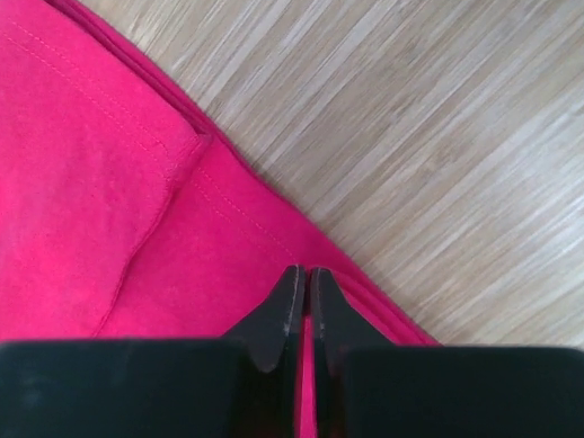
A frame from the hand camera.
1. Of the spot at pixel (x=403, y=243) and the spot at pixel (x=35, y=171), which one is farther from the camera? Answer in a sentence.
The farther one is the spot at pixel (x=35, y=171).
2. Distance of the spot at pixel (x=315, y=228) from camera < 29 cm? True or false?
true
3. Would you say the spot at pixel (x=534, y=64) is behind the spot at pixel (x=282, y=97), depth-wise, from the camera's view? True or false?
false
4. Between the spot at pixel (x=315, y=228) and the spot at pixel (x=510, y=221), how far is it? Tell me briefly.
6.8 cm
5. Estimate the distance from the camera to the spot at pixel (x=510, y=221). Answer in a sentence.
It's about 14.3 cm away.
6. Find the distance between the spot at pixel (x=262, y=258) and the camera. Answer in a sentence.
That's 17.9 cm.
